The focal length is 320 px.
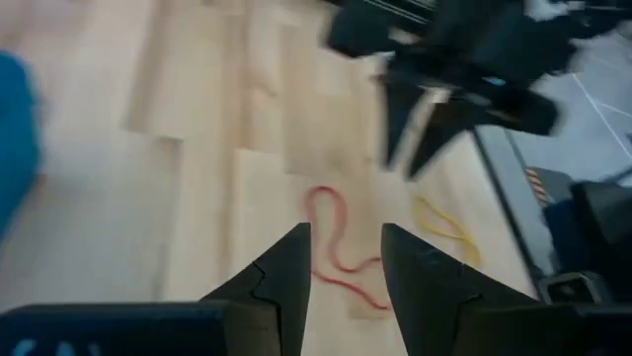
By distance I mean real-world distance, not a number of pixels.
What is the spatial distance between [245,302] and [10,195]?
196 millimetres

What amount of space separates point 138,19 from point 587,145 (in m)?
3.407

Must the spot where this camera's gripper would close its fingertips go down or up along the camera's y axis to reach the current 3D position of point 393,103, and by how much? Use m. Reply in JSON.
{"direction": "up", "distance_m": 0.077}

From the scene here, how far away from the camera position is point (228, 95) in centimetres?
30.0

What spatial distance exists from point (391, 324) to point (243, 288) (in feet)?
0.738

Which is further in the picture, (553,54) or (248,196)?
(248,196)

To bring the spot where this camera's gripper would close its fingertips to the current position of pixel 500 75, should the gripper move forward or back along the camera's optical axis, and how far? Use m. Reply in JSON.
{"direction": "forward", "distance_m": 0.075}

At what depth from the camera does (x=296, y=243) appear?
0.284 feet

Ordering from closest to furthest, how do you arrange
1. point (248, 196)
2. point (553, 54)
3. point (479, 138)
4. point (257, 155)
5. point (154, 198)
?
point (553, 54) < point (154, 198) < point (248, 196) < point (257, 155) < point (479, 138)

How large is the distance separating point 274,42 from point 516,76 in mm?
265

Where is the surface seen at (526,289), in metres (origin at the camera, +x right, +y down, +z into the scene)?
(0.220, 0.114, 0.335)

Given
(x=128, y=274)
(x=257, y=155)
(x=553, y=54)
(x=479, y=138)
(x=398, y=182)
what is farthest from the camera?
(x=479, y=138)

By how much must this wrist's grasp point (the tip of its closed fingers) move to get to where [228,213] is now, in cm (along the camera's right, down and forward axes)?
(-7.9, 0.5, 13.5)

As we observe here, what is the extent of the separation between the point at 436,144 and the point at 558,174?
8.352 ft

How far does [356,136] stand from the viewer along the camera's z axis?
0.344 metres

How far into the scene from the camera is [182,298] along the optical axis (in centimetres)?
20.4

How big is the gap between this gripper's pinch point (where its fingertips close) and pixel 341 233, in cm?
17.0

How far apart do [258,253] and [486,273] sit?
0.771 ft

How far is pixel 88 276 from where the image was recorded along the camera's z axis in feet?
0.622

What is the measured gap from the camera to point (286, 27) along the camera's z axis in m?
0.388

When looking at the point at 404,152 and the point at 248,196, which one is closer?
the point at 248,196

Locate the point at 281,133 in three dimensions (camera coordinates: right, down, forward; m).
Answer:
(-0.035, -0.046, 0.304)

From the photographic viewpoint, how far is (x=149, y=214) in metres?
0.221

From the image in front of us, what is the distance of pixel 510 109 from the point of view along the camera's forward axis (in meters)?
0.235

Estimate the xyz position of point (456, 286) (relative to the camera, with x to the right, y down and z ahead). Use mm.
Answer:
(28, 21, 64)

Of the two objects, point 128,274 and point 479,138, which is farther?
point 479,138

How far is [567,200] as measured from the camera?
40.63 inches
